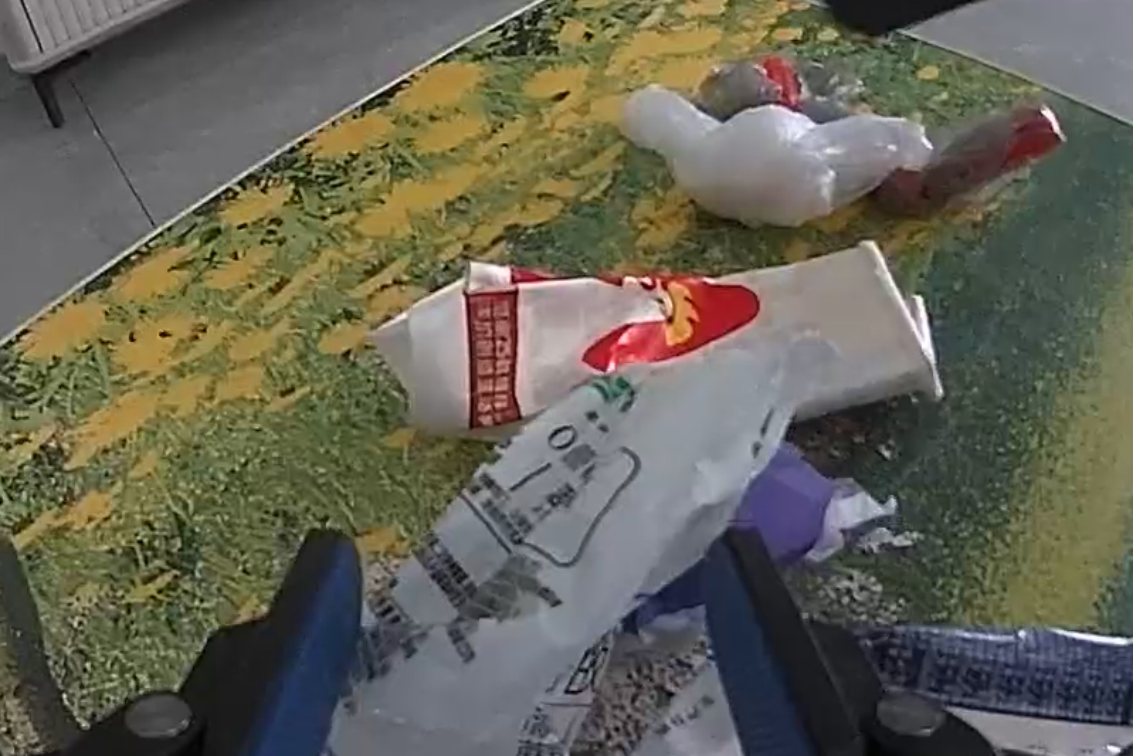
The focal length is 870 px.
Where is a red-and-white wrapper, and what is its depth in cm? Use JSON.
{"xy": [495, 346], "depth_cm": 19.6}
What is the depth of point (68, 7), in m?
1.253
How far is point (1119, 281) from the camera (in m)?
0.225
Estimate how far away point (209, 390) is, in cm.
24.1
